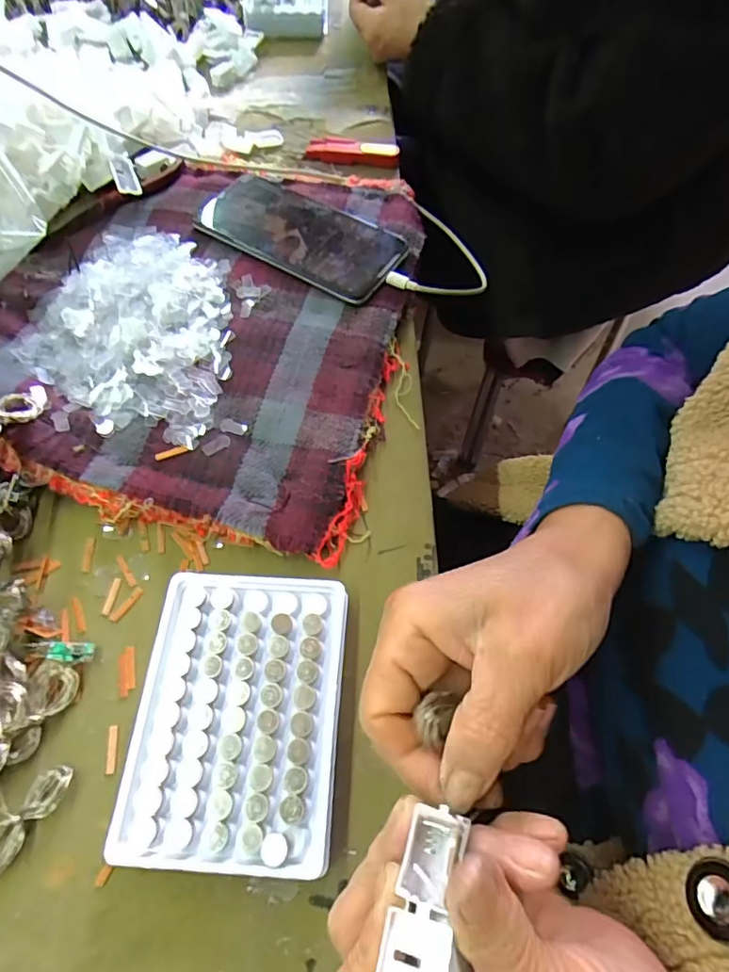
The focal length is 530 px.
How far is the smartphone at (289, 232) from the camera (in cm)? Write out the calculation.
Opposite edges: (212, 197), (386, 282)
Actual span parallel to the image plane ~ 15.0 cm
Span in pixels = sqrt((386 - 212)**2 + (282 - 197)**2) = 194 px
Depth = focal length * actual span / span in pixels = 530 * 15.0 / 194 = 41.0 cm
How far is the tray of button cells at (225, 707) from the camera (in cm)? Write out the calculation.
Opposite edges: (235, 574), (213, 874)
Actual span parallel to the image plane ~ 14.6 cm
Span in pixels = sqrt((235 - 213)**2 + (874 - 574)**2) = 301 px
Depth = focal length * actual span / span in pixels = 530 * 14.6 / 301 = 25.7 cm
